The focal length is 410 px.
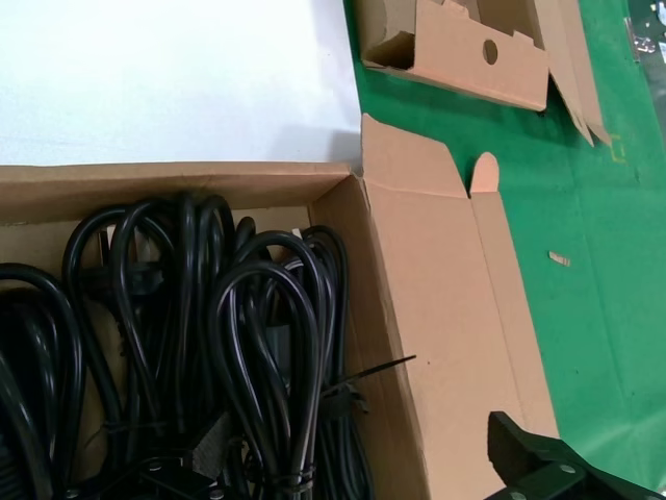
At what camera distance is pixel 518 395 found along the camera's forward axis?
342 millimetres

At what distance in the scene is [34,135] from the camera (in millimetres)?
190

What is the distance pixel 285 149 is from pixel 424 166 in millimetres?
107

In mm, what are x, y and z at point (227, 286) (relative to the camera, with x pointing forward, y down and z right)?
(156, 13, -41)

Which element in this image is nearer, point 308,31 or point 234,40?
point 234,40

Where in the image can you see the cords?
(209, 333)

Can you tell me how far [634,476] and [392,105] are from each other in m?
0.453

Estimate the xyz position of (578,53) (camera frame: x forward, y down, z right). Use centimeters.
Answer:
(52.7, -26.0, 31.8)

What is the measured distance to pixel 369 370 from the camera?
0.233 meters

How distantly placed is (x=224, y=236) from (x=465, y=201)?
23.4cm

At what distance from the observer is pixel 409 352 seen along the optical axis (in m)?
0.230

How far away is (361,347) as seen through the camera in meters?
0.240

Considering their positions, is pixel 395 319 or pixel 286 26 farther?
pixel 286 26

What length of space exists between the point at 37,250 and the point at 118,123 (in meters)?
0.076

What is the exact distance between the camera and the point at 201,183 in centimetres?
18.3

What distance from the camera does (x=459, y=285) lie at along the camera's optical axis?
0.310 metres

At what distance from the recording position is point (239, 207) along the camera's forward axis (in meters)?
0.231

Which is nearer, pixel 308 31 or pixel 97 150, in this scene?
pixel 97 150
